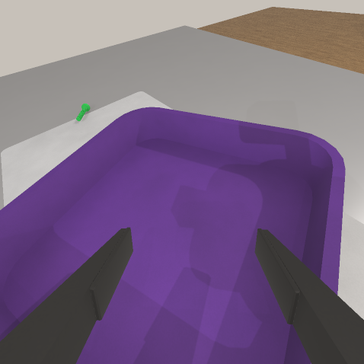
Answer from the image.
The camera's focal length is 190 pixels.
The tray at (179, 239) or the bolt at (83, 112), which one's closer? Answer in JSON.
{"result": "tray"}
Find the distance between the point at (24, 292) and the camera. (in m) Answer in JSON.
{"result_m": 0.132}
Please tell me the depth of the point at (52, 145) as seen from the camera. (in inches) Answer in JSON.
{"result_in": 10.0}
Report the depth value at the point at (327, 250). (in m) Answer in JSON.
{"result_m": 0.085}
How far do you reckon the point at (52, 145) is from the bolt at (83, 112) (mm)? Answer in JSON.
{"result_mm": 70}
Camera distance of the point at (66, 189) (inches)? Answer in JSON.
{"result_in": 6.5}
